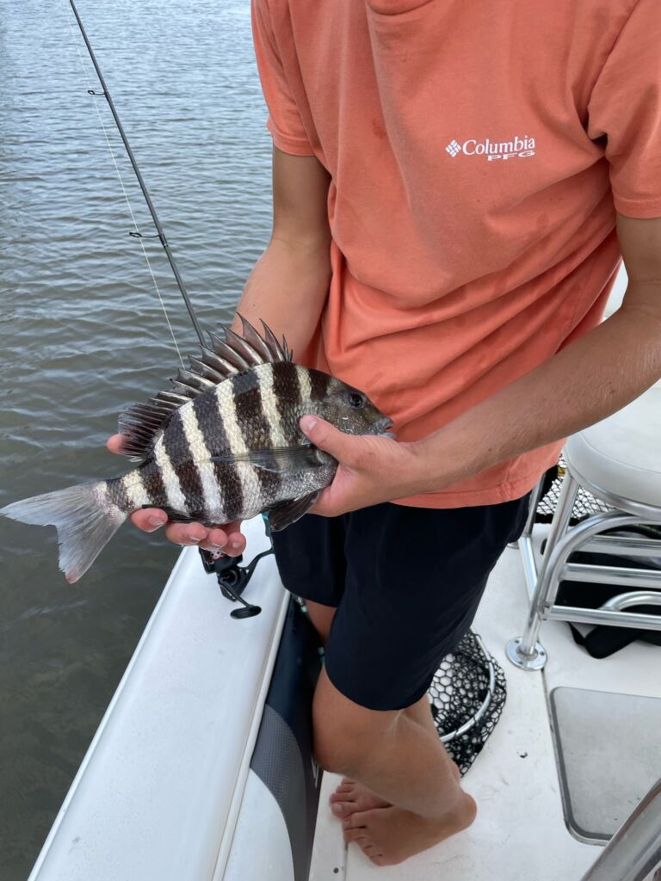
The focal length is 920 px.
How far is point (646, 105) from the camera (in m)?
1.052
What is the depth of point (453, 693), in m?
1.886
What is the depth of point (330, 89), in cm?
126.5
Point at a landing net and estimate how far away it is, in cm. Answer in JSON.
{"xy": [467, 699], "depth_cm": 187.9}
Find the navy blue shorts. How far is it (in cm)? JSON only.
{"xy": [395, 588], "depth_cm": 139.2}
